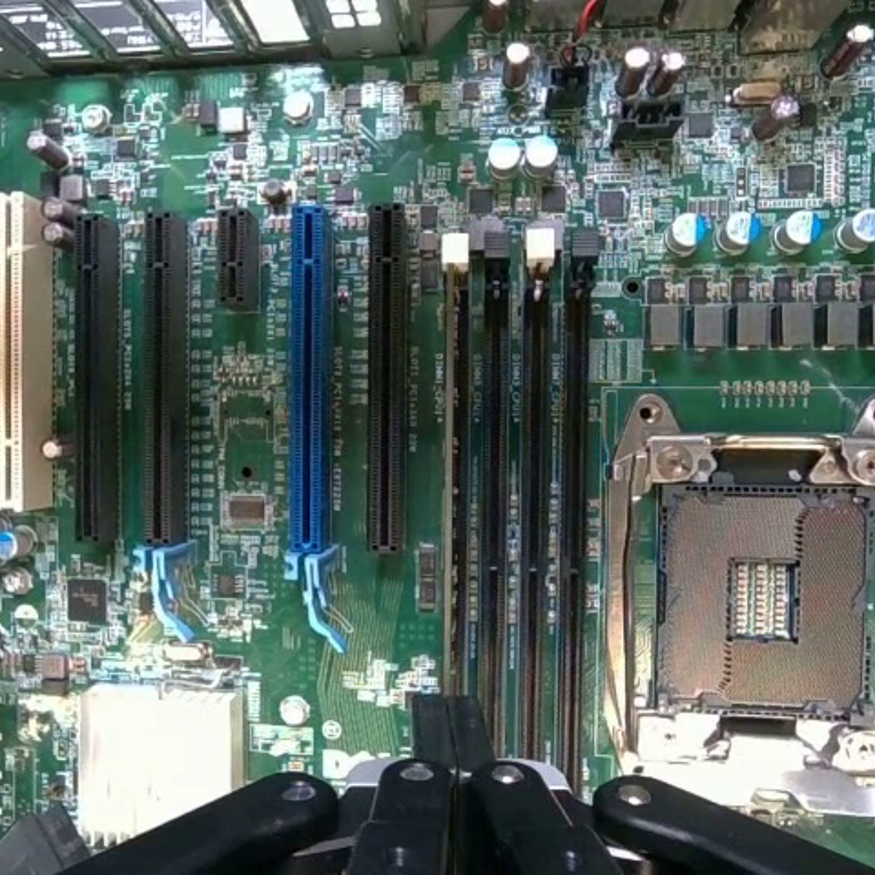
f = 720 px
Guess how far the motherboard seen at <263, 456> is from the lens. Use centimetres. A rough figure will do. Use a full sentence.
The motherboard seen at <263, 456> appears at a camera distance of 20 cm.
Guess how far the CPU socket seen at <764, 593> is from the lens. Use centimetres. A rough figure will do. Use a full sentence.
The CPU socket seen at <764, 593> appears at a camera distance of 18 cm.
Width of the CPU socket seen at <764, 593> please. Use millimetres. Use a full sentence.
From the image, the width of the CPU socket seen at <764, 593> is estimated at 49 mm.
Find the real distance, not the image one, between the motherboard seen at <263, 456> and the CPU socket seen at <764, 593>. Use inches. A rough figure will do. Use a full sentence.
The segment joining the motherboard seen at <263, 456> and the CPU socket seen at <764, 593> has a length of 5 in.
